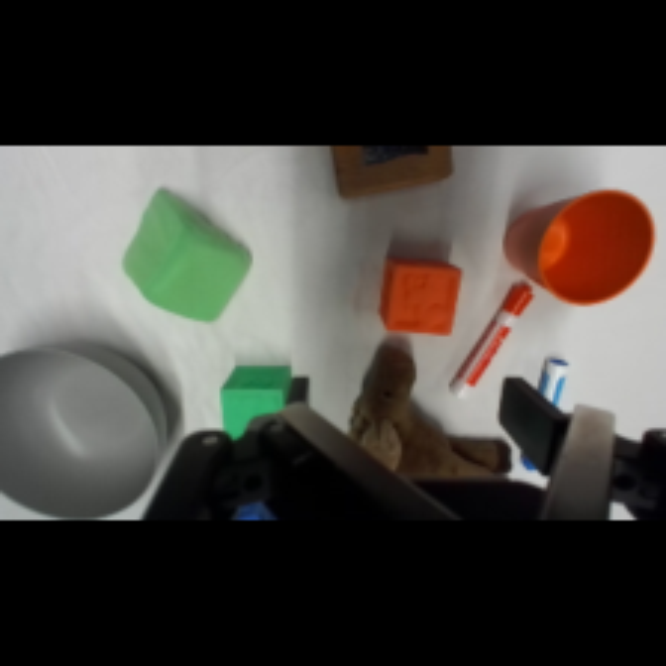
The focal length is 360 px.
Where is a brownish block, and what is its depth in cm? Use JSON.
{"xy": [390, 167], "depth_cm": 27.6}
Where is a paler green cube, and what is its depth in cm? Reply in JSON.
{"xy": [185, 257], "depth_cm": 28.9}
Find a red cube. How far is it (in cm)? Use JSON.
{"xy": [423, 292], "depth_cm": 29.3}
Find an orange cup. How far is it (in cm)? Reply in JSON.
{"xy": [584, 245], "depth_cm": 30.9}
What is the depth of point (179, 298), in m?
0.310
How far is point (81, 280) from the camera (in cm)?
34.4
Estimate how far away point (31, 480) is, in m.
0.358
